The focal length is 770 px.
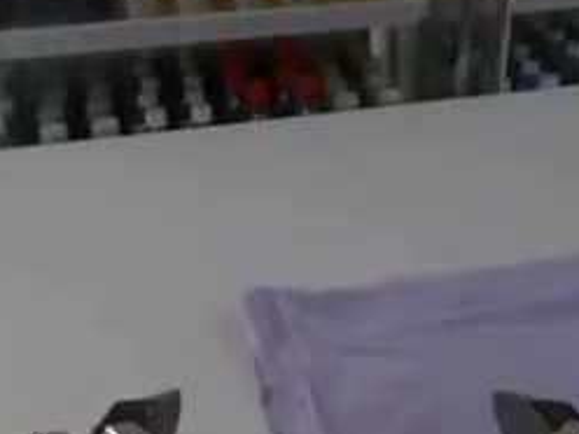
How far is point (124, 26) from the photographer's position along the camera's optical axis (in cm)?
102.4

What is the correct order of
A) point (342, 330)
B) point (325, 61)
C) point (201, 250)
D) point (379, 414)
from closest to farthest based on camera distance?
point (379, 414), point (342, 330), point (201, 250), point (325, 61)

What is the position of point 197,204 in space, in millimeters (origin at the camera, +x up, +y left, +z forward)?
(8, 58, 488)

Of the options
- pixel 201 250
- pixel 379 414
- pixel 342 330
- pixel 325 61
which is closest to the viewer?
pixel 379 414

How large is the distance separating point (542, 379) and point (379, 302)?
0.09 meters

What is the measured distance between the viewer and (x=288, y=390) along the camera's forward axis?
34.9 centimetres

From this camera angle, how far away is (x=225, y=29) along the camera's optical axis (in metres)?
1.05

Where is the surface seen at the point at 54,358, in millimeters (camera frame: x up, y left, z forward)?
(-68, 113, 369)

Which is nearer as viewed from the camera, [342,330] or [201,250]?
[342,330]

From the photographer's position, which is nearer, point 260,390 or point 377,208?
point 260,390

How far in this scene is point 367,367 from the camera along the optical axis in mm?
360

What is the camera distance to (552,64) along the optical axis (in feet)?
4.26

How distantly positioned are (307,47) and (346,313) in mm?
967

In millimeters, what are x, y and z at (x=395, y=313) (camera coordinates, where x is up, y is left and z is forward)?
(-49, -54, 393)

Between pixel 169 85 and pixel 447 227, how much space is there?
0.86 m

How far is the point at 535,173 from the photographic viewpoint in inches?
20.21

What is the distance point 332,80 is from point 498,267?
836mm

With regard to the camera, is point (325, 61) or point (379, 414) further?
point (325, 61)

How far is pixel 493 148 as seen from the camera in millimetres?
543

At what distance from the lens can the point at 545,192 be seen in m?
0.49

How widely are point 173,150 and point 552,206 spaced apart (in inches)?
10.15

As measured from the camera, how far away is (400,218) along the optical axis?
0.47m

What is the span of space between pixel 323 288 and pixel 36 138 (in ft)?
2.73
